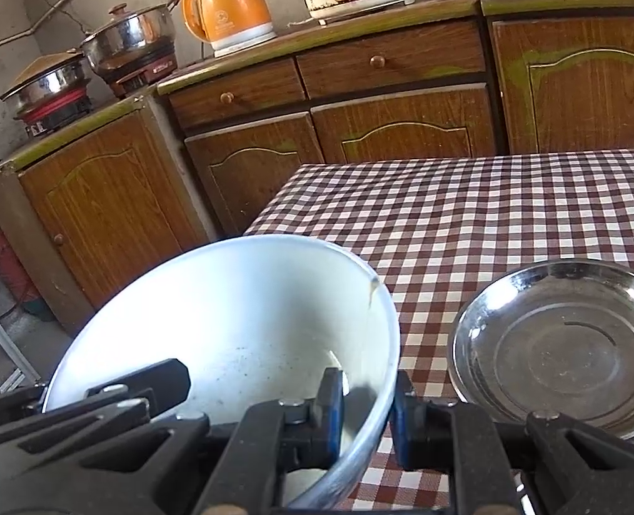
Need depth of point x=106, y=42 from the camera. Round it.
44 inches.

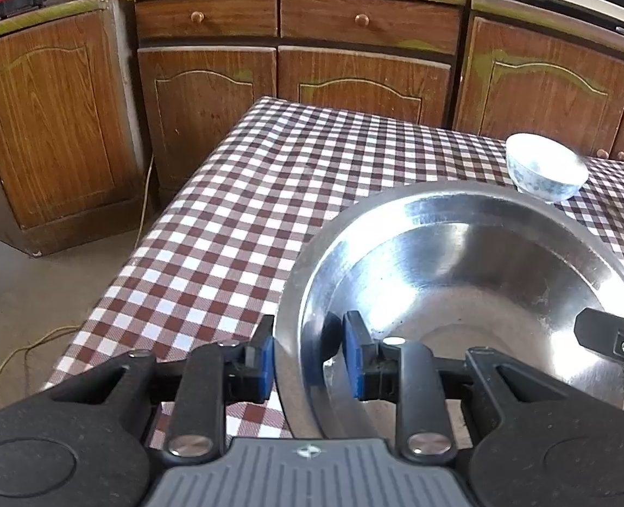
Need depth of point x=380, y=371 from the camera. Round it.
4 inches.

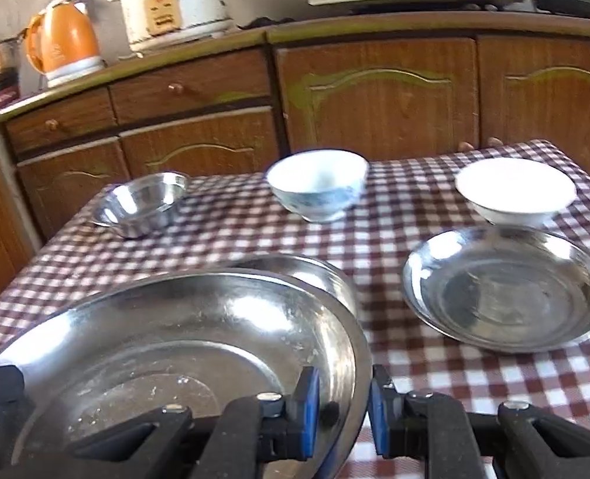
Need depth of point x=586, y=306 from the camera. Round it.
13 inches.

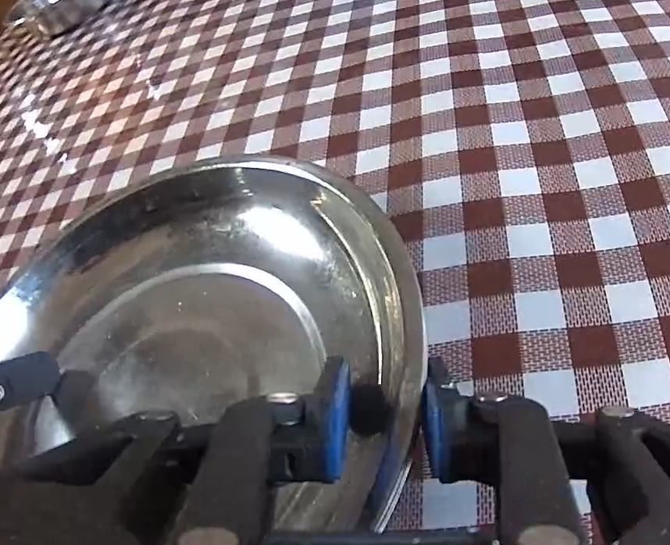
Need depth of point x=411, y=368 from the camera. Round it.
5 inches.

